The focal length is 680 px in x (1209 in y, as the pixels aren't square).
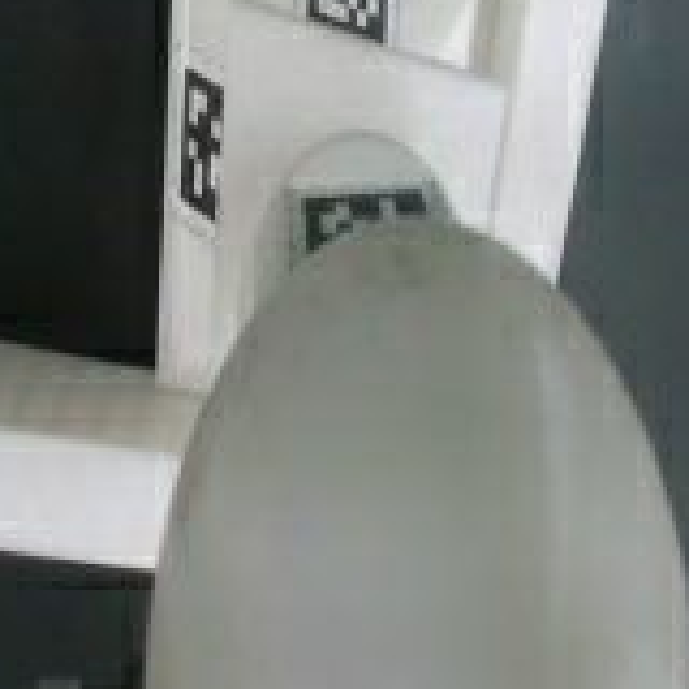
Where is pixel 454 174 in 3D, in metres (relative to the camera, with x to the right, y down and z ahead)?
(0.023, -0.020, 0.141)

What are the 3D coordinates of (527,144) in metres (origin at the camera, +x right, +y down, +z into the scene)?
(0.049, -0.030, 0.180)

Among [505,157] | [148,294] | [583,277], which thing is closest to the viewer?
[505,157]

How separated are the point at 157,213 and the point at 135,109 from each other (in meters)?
0.017

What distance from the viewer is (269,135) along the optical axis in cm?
13.3

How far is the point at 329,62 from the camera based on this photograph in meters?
0.132

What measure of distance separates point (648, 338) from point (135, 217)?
6.58 inches

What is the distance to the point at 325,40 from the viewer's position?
0.432 ft

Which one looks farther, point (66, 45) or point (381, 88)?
point (66, 45)

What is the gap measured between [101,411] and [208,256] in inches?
1.45

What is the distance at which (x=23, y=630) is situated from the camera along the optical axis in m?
0.219

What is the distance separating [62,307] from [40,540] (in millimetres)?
40

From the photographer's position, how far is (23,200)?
0.626ft

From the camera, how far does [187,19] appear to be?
6.89 inches

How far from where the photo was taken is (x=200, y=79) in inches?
6.96

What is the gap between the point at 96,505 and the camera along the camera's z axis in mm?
178

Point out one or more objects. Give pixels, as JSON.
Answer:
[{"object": "rounded white bulb", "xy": [419, 549]}]

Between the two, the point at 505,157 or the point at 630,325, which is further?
the point at 630,325
